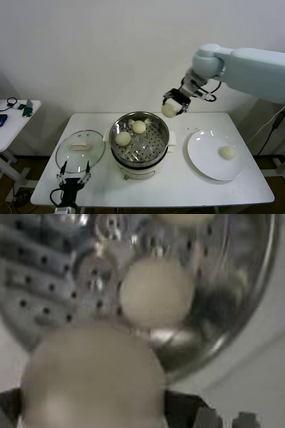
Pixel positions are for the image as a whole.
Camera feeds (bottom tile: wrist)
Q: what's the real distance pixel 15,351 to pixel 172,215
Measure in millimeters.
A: Approx. 270 millimeters.
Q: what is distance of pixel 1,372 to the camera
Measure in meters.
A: Approx. 0.540 meters.
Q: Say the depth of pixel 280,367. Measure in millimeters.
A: Approx. 710 millimeters.
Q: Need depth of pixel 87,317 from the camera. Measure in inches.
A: Approx. 16.9 inches.
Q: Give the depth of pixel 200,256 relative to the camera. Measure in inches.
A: Approx. 18.5 inches.
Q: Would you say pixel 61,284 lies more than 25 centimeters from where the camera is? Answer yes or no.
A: Yes.
